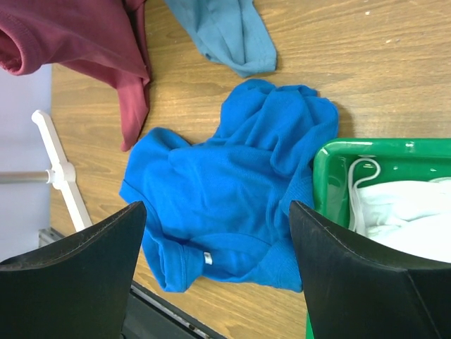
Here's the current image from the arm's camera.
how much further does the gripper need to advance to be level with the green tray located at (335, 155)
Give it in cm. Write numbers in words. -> Six centimetres.
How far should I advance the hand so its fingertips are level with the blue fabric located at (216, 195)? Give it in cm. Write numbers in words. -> Nine centimetres.
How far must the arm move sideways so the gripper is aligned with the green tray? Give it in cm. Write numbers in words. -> Nine centimetres right.
